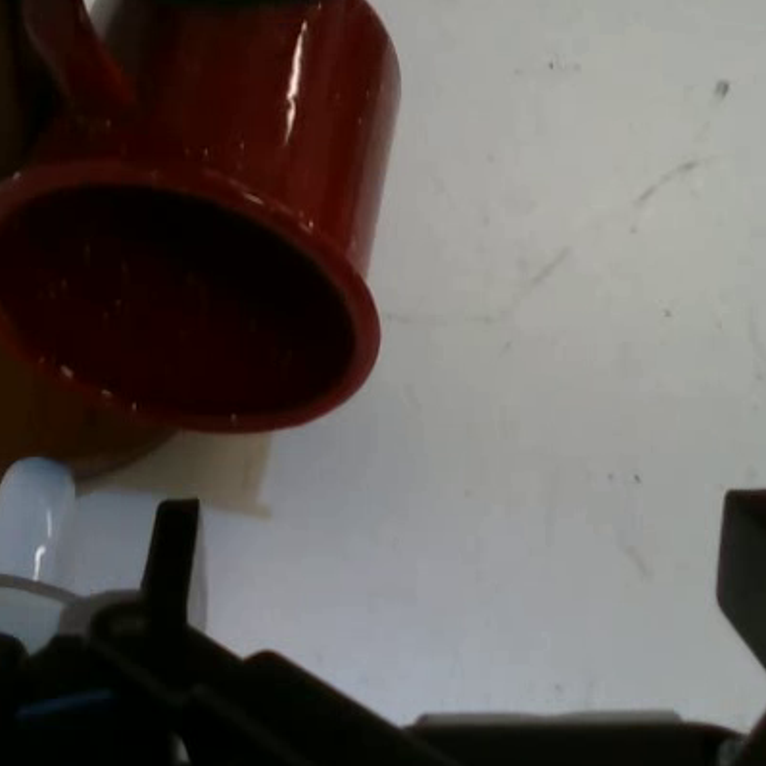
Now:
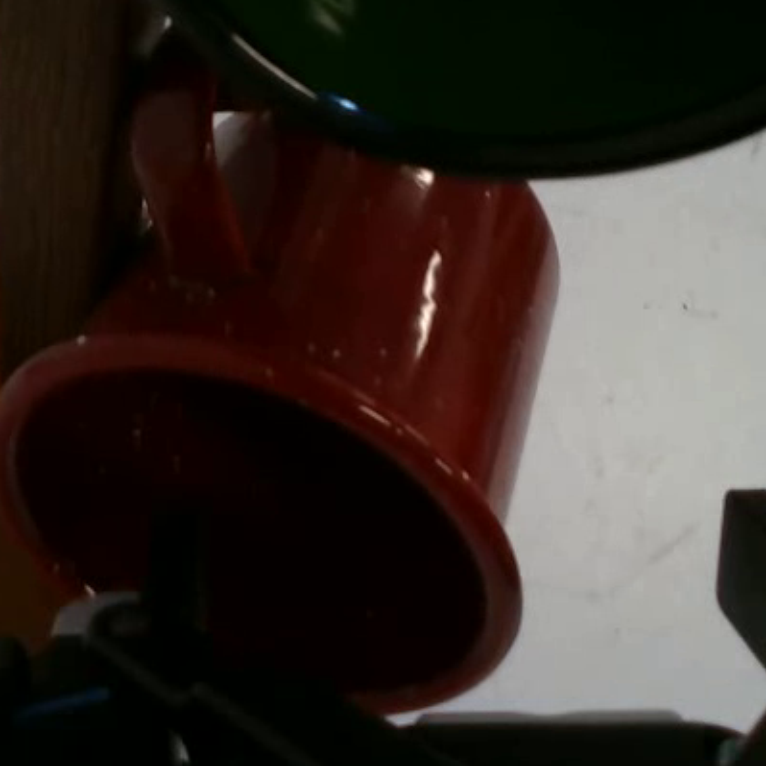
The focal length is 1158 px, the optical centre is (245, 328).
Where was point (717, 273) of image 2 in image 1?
[578, 31]
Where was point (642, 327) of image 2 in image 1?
[514, 91]
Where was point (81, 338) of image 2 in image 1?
[17, 174]
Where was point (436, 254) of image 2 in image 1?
[272, 62]
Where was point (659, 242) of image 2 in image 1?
[525, 13]
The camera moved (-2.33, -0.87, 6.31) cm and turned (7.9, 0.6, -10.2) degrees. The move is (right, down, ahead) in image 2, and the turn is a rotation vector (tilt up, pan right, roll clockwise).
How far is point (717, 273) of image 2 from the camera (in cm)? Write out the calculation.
In image 1: (578, 31)
Lens distortion: small
Without the rotation = (578, 31) rotated by (-7.9, -0.6, 10.2) degrees = (590, 257)
Shift in x = 590 - 717 = -127 px
Pixels from centre = 590 - 245 = 345 px
Depth = (focal length * move right - pixels from centre * move ahead) / shift = (1158 * (-2.33) - 345 * 6.31) / (-127) = (-2698.14 - 2176.95) / (-127) = -4875.09 / (-127) = 38.4 cm
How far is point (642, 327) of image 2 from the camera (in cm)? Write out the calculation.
In image 1: (514, 91)
Lens distortion: small
Without the rotation = (514, 91) rotated by (-7.9, -0.6, 10.2) degrees = (520, 302)
Shift in x = 520 - 642 = -122 px
Pixels from centre = 520 - 245 = 275 px
Depth = (focal length * move right - pixels from centre * move ahead) / shift = (1158 * (-2.33) - 275 * 6.31) / (-122) = (-2698.14 - 1735.25) / (-122) = -4433.39 / (-122) = 36.3 cm
